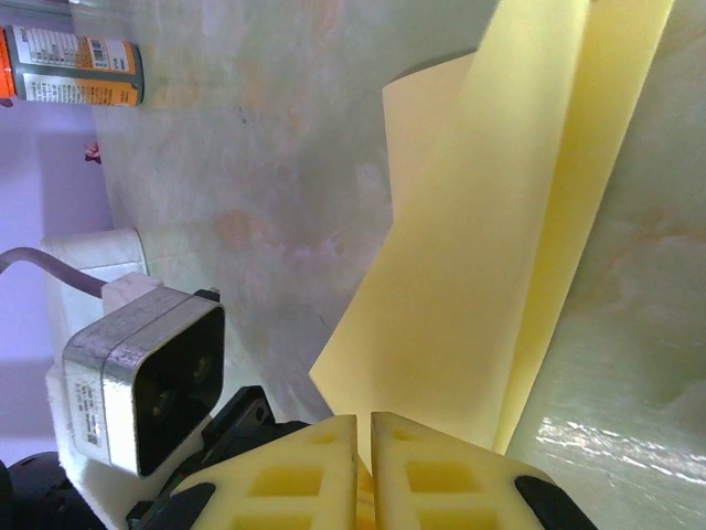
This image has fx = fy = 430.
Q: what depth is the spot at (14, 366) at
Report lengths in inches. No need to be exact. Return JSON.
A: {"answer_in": 24}
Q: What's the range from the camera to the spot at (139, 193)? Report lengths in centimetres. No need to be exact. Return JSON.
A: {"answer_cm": 45}
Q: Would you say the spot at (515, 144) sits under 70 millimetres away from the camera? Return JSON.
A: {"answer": false}
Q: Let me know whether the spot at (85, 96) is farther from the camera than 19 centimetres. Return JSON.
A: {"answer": true}
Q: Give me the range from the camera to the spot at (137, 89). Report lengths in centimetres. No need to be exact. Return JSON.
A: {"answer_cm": 36}
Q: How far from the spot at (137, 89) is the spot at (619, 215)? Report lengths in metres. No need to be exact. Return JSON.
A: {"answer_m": 0.39}
